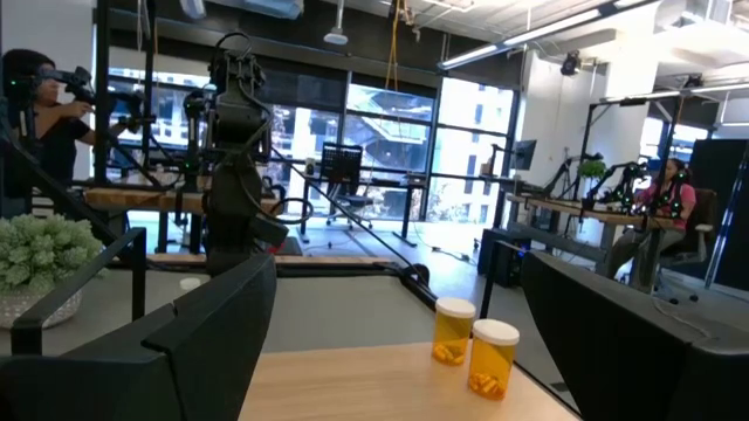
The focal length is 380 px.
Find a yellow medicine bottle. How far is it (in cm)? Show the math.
Pixel: (457, 310)
Edge pixels: (450, 365), (456, 299)
Apparent size = sqrt((456 - 450)**2 + (365 - 299)**2) = 66 px
Actual size ~ 7.8 cm
Depth = focal length * actual size / apparent size = 380 * 7.8 / 66 = 44.9 cm
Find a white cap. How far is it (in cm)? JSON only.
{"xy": [495, 332], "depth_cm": 38.7}
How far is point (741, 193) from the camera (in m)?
3.65
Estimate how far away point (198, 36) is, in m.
3.82
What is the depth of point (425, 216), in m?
4.58
